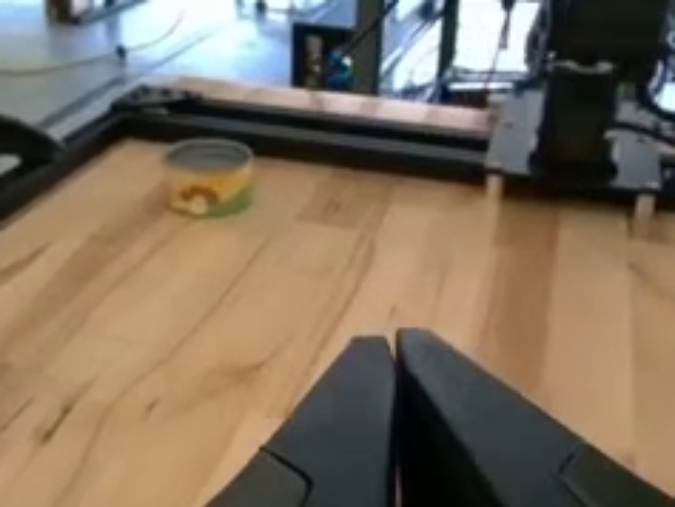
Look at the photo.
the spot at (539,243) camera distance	621 mm
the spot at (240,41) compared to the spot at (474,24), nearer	the spot at (474,24)
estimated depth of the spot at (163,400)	443 mm
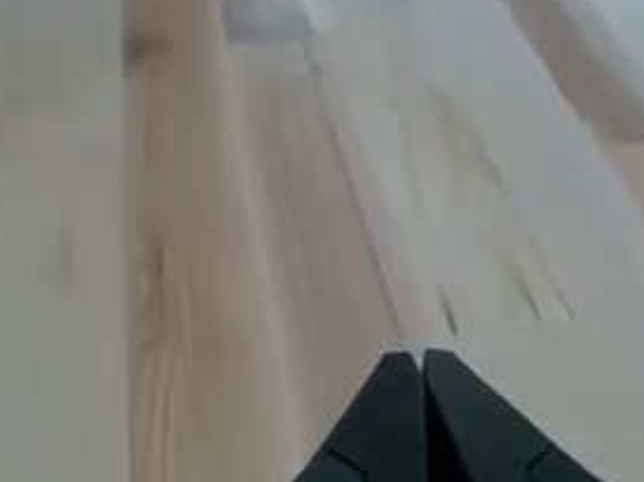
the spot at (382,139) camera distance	289 mm
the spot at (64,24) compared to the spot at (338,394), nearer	the spot at (338,394)
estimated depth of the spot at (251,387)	208 mm
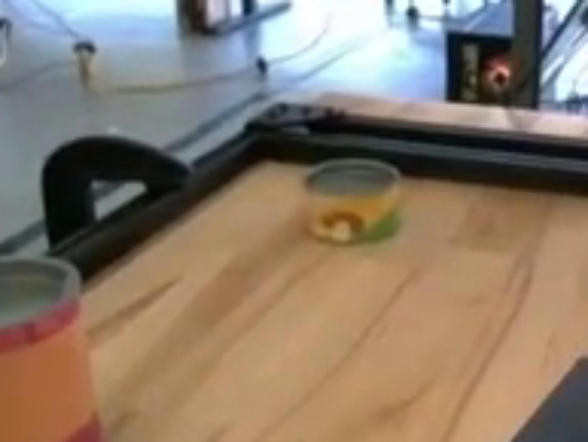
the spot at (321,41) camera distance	4272 mm
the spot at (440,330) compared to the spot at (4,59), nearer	the spot at (440,330)
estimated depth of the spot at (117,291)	599 mm
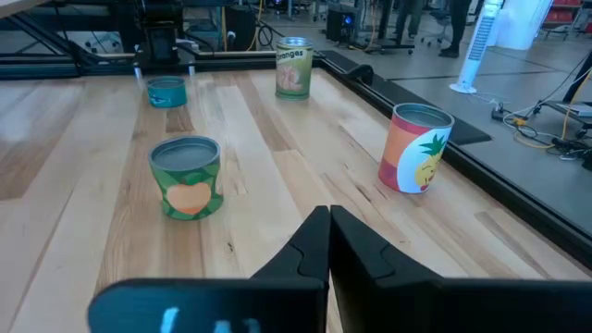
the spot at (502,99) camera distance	3211 mm
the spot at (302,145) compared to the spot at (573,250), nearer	the spot at (573,250)
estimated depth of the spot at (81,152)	378 mm
